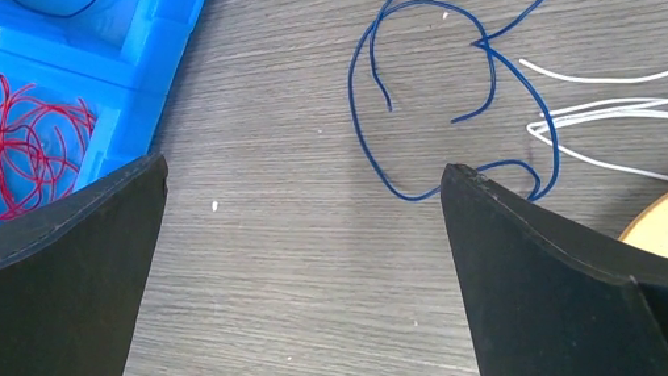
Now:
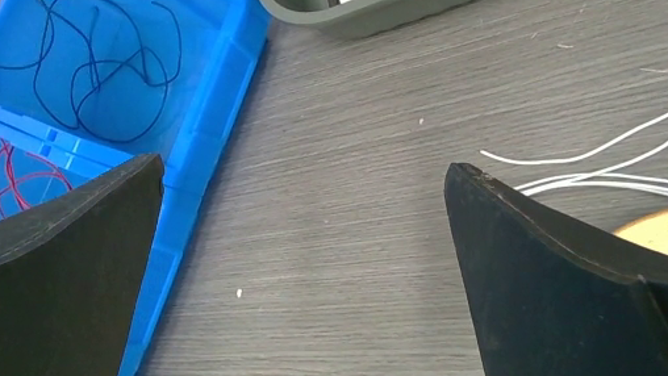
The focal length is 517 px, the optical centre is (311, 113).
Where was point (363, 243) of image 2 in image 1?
[365, 160]
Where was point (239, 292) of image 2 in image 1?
[215, 205]
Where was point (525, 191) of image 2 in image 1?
[571, 113]
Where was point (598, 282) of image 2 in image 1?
on the gripper
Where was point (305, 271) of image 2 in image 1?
[294, 187]
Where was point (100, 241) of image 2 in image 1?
on the gripper
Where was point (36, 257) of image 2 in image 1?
on the gripper
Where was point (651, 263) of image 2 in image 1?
on the gripper
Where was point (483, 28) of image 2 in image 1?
out of view
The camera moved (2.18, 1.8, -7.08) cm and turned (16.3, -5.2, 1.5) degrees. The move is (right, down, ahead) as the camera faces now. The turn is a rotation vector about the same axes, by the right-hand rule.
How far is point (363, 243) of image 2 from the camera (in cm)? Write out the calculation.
Match in image 1: (365, 160)
Lens distortion: small
With the camera's turn undone = (365, 160) rotated by (-16.3, 5.2, -1.5) degrees = (422, 316)
Shift in y = 316 - 243 = 73 px
Pixels from centre = 316 - 113 = 203 px
Depth = (focal length * move down - pixels from centre * move ahead) / shift = (517 * 1.8 - 203 * (-7.08)) / 73 = (930.6 - (-1437.24)) / 73 = 2367.84 / 73 = 32.4 cm
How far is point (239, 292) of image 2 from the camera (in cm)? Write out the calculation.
Match in image 1: (215, 205)
Lens distortion: small
With the camera's turn undone = (215, 205) rotated by (-16.3, 5.2, -1.5) degrees = (261, 369)
Shift in y = 369 - 292 = 77 px
Pixels from centre = 369 - 113 = 256 px
Depth = (focal length * move down - pixels from centre * move ahead) / shift = (517 * 1.8 - 256 * (-7.08)) / 77 = (930.6 - (-1812.48)) / 77 = 2743.08 / 77 = 35.6 cm
